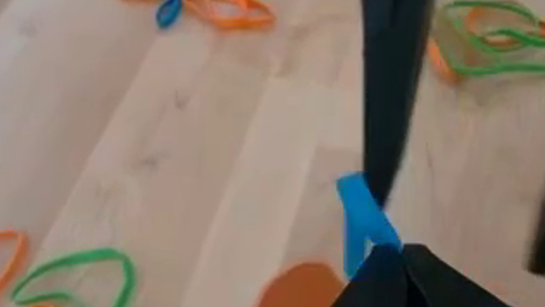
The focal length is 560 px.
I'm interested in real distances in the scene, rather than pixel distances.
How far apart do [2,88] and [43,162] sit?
0.081 metres

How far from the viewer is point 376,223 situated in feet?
0.383

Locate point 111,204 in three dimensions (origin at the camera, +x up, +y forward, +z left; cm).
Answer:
(-3.1, 34.9, 9.5)

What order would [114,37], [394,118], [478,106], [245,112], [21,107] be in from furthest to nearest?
[114,37], [21,107], [245,112], [478,106], [394,118]

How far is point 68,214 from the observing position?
35.0cm

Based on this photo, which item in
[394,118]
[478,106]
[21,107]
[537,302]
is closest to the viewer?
[394,118]

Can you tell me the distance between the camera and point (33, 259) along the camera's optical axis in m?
0.335

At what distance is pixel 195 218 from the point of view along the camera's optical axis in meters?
0.334

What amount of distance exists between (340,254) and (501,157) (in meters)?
0.115

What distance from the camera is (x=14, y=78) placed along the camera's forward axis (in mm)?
426

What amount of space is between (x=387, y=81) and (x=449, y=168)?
0.225 meters

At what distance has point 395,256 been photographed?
96 mm

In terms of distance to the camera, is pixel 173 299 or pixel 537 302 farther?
pixel 173 299

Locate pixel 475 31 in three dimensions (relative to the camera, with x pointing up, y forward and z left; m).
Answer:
(0.084, 0.375, -0.140)

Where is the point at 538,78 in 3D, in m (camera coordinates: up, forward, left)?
(0.050, 0.353, -0.177)

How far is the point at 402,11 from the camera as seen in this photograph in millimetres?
116

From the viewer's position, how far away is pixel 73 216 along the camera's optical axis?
34.9 cm

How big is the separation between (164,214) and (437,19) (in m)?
0.227

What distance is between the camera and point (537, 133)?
32.9 centimetres

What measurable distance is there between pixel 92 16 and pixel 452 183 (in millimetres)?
302

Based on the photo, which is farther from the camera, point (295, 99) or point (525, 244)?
point (295, 99)

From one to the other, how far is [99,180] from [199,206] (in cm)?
6.9

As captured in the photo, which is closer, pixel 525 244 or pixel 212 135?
pixel 525 244
